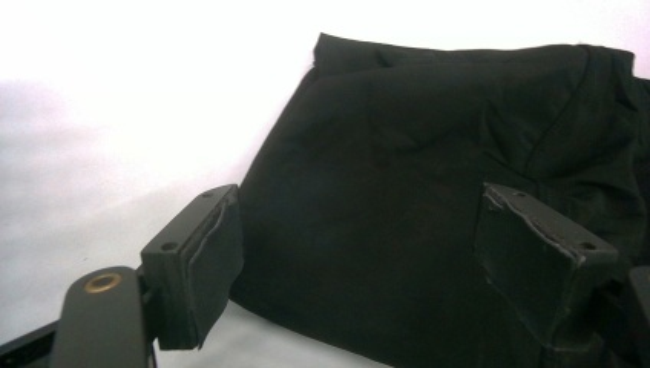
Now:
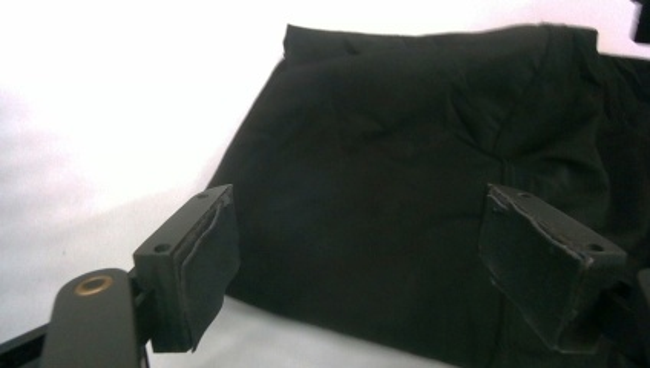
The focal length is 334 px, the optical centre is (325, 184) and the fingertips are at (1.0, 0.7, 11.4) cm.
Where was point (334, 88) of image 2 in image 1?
[367, 100]
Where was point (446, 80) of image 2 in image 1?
[483, 97]
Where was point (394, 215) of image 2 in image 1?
[422, 234]
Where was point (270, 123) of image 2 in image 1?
[300, 133]
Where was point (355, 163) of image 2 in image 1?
[384, 178]
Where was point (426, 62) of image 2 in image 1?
[460, 78]
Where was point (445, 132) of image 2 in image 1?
[477, 150]
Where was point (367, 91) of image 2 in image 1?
[399, 104]
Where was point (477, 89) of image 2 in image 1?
[513, 108]
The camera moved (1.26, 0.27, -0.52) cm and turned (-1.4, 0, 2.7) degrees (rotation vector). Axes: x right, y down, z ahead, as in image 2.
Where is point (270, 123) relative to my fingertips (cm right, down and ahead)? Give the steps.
Same point in image 1: (300, 133)
Lens distortion: small
Corrected for the turn = (300, 133) rotated by (1.4, 0, -2.7) degrees = (297, 126)
Shift in x = 297 - 270 = 27 px
Pixels from centre = 297 - 325 = -28 px
Depth = (focal length * move right - pixels from centre * move ahead) / shift = (334 * 1.26 - (-28) * (-0.52)) / 27 = (420.84 - 14.56) / 27 = 406.28 / 27 = 15.0 cm
Right of the camera = (x - centre x) * depth / focal length = (270 - 325) * 15.0 / 334 = -2.5 cm
Down from the camera = (y - centre y) * depth / focal length = (123 - 184) * 15.0 / 334 = -2.7 cm
Offset = (right, down, depth) - fingertips = (-2.5, -2.7, 15.0) - (1.0, 0.7, 11.4) = (-3.5, -3.4, 3.6) cm
Is that point where the fingertips would close? no
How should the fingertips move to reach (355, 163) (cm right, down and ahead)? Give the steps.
Same point in image 1: (384, 178)
Lens distortion: small
Corrected for the turn = (384, 178) rotated by (1.4, 0, -2.7) degrees = (384, 167)
Shift in x = 384 - 355 = 29 px
Pixels from centre = 384 - 325 = 59 px
Depth = (focal length * move right - pixels from centre * move ahead) / shift = (334 * 1.26 - 59 * (-0.52)) / 29 = (420.84 - (-30.68)) / 29 = 451.52 / 29 = 15.6 cm
Right of the camera = (x - centre x) * depth / focal length = (355 - 325) * 15.6 / 334 = 1.4 cm
Down from the camera = (y - centre y) * depth / focal length = (163 - 184) * 15.6 / 334 = -1.0 cm
Offset = (right, down, depth) - fingertips = (1.4, -1.0, 15.6) - (1.0, 0.7, 11.4) = (0.4, -1.7, 4.2) cm
Is that point where the fingertips would close? no
